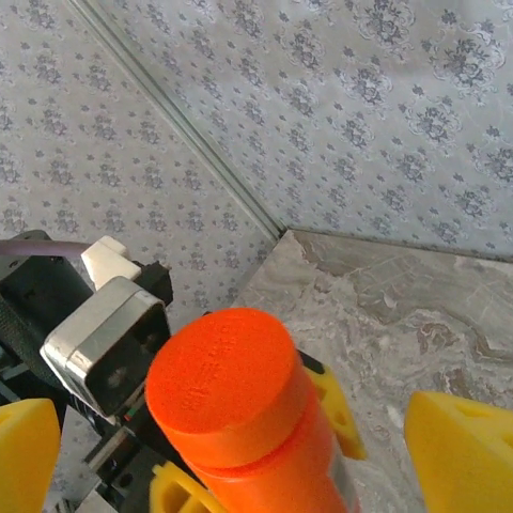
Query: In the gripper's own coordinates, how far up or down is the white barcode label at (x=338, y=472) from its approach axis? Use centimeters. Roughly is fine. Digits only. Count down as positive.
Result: 6
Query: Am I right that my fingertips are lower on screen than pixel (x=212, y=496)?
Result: no
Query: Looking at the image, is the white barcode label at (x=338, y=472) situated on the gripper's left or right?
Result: right
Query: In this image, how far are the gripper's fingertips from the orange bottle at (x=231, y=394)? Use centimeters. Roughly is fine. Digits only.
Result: 3
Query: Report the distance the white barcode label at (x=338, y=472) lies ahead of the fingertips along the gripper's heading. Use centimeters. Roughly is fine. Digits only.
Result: 3
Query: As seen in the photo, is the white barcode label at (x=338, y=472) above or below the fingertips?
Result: below
